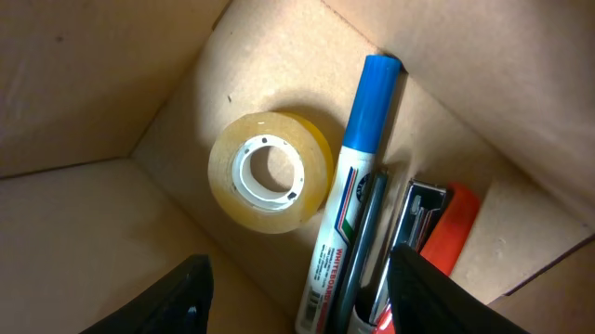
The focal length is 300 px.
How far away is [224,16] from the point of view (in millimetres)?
146

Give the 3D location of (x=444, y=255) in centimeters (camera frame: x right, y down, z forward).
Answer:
(6.0, 3.6, 11.9)

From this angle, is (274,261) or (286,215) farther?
(274,261)

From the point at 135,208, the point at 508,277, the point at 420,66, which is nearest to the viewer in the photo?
the point at 420,66

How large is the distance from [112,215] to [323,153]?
0.335 ft

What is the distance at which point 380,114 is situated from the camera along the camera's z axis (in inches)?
4.81

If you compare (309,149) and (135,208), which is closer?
(309,149)

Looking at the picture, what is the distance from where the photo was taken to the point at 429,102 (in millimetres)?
127

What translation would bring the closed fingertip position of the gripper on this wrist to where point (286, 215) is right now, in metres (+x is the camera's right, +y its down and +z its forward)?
(-0.003, -0.012, 0.043)

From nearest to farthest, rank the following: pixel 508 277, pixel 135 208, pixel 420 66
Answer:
pixel 420 66 → pixel 508 277 → pixel 135 208

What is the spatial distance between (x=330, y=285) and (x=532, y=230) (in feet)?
0.287

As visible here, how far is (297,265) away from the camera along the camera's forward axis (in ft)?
0.518

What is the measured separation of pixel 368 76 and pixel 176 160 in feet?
0.368

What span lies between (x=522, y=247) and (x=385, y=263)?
5.8cm

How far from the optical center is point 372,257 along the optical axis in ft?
0.469

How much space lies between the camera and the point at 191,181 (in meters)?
0.168

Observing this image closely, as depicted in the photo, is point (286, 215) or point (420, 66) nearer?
point (420, 66)

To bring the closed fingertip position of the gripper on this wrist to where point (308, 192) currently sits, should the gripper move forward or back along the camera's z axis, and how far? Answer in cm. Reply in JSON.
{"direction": "forward", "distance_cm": 4.0}

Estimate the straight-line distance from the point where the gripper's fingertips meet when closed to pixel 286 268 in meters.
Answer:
0.068

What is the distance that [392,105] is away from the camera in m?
0.131

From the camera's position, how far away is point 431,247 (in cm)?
12.0

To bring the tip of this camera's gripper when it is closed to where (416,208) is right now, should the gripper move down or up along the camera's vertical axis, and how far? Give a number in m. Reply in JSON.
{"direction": "up", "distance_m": 0.018}

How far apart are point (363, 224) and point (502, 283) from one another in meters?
0.066

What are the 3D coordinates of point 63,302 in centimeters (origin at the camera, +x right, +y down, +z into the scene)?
(-7.8, 4.7, 10.1)

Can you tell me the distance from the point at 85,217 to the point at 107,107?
5.0cm

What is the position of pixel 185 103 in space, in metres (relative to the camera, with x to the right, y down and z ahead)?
(-0.058, -0.033, 0.161)

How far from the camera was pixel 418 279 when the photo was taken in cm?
6.6
